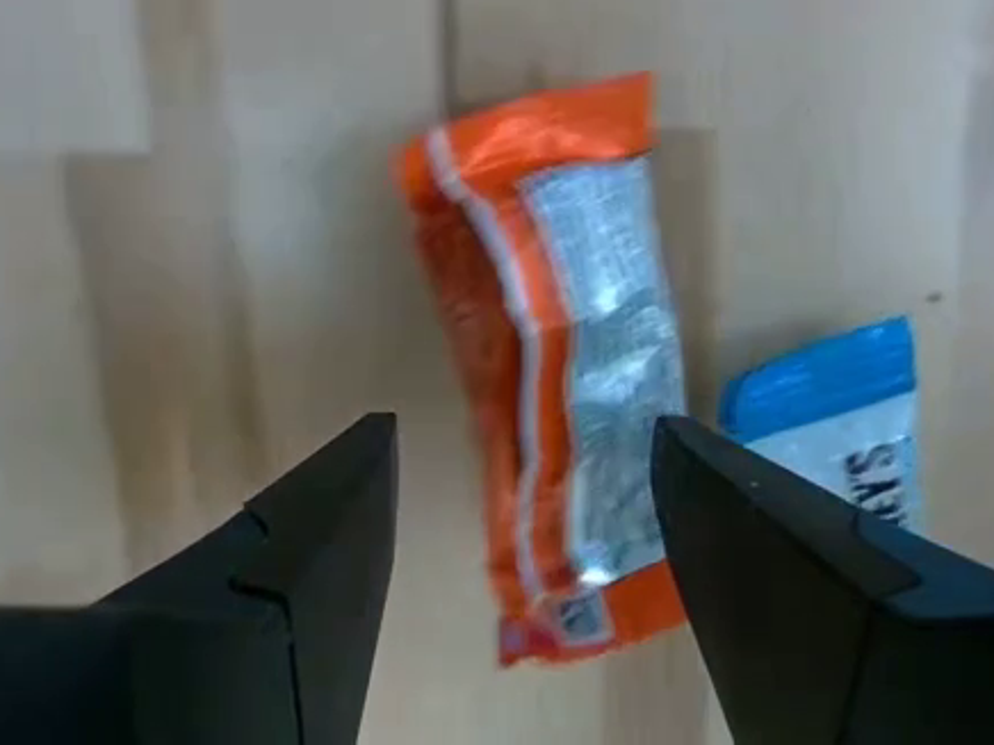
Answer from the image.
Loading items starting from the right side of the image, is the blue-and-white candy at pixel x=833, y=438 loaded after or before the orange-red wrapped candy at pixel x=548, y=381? before
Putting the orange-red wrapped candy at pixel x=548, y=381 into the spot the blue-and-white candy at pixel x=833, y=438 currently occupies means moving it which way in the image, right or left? right
